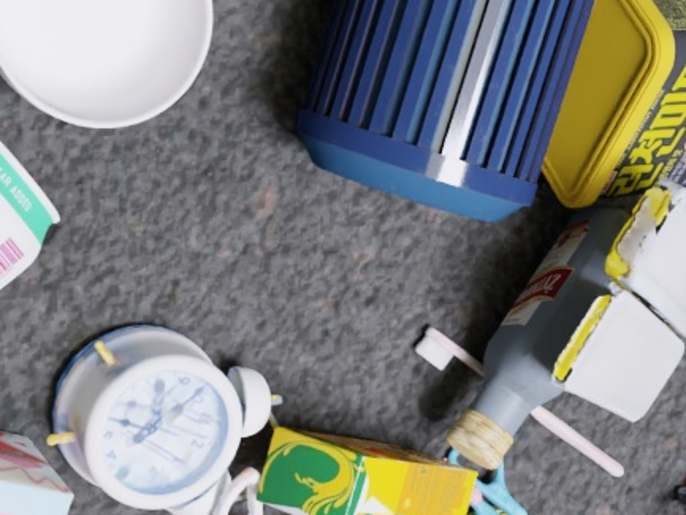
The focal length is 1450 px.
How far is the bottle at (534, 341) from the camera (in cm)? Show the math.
Edges: (610, 209), (611, 475)
Physical size parallel to the image plane ≈ 15.3 cm
Size in pixels = √((611 - 610)² + (475 - 209)²) = 266 px
Distance from the camera = focal length · physical size / size in pixels = 1450 · 15.3 / 266 = 83.4 cm
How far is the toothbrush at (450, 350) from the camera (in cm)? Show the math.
Edges: (422, 332), (619, 477)
Physical size parallel to the image plane ≈ 15.0 cm
Size in pixels = √((619 - 422)² + (477 - 332)²) = 245 px
Distance from the camera = focal length · physical size / size in pixels = 1450 · 15.0 / 245 = 88.8 cm
